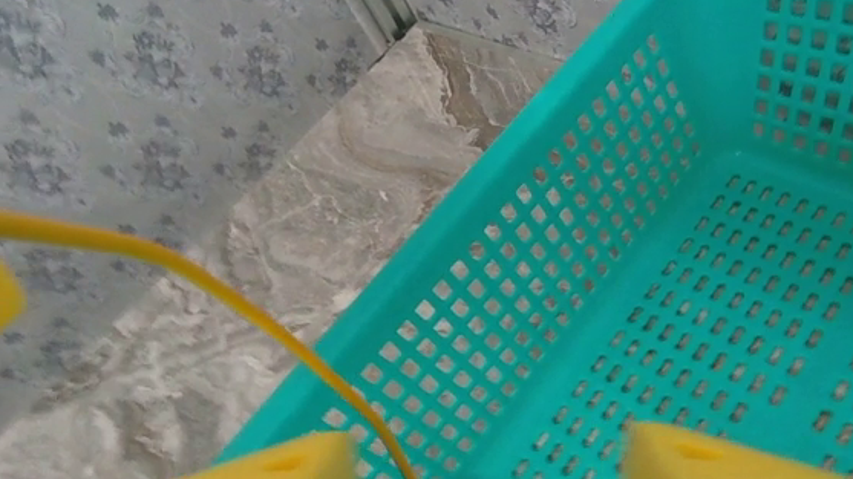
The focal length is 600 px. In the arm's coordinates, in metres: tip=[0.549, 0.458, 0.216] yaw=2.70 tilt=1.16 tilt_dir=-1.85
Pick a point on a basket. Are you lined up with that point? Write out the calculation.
Basket: pixel (512, 228)
Spot straight below the gripper: below the picture
Error right in the picture ≈ -0.024 m
Error up in the picture ≈ 0.128 m
Picture right, in the arm's axes = (cos(yaw), sin(yaw)) = (cos(2.70), sin(2.70)) = (-0.904, 0.427)
Picture up, in the arm's axes = (-sin(yaw), cos(yaw)) = (-0.427, -0.904)
Move = error right × picture right + error up × picture up = -0.024 × (-0.904, 0.427) + 0.128 × (-0.427, -0.904) = (-0.033, -0.126) m
New position = tip + move = (0.549, 0.458) + (-0.033, -0.126) = (0.516, 0.332) m
Distance to move = √((-0.033)² + (-0.126)²) = 0.130 m
Lined up (within 0.02 m)? 0.130 ≥ 0.02, so no
